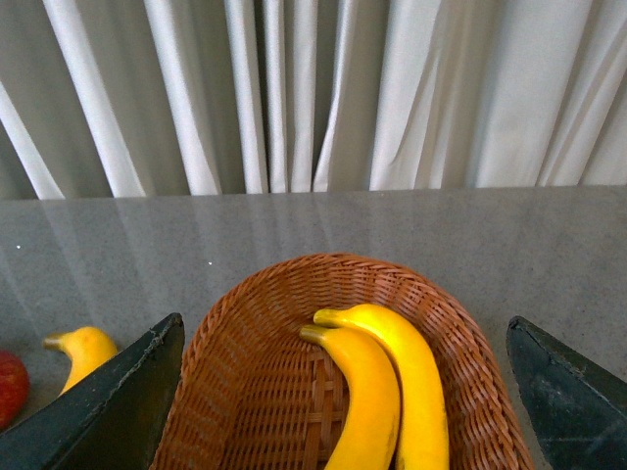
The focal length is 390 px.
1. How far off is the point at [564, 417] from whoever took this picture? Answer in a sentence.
The distance between the lens and the point at [564, 417] is 8.0 centimetres.
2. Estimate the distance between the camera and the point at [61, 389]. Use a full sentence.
The distance between the camera and the point at [61, 389] comes out to 36.1 centimetres.
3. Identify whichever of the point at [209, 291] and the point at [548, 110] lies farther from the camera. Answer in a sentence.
In terms of distance to the camera, between the point at [209, 291] and the point at [548, 110] the larger belongs to the point at [548, 110].
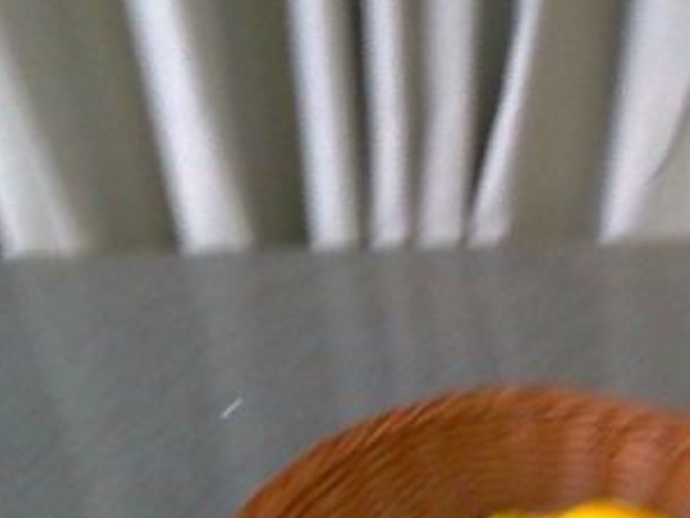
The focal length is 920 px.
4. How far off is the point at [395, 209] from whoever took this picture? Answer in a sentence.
The distance between the lens and the point at [395, 209] is 63.6 centimetres.
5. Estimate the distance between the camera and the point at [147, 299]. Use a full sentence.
The distance between the camera and the point at [147, 299] comes out to 58.7 centimetres.
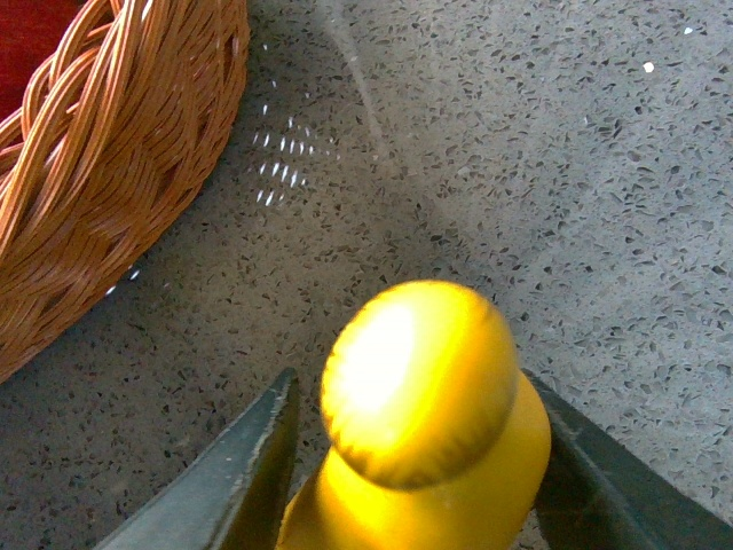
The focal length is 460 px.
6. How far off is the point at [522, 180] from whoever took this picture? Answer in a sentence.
The distance between the lens and the point at [522, 180] is 13.3 centimetres.
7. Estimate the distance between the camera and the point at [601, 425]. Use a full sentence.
The distance between the camera and the point at [601, 425] comes out to 11.5 centimetres.
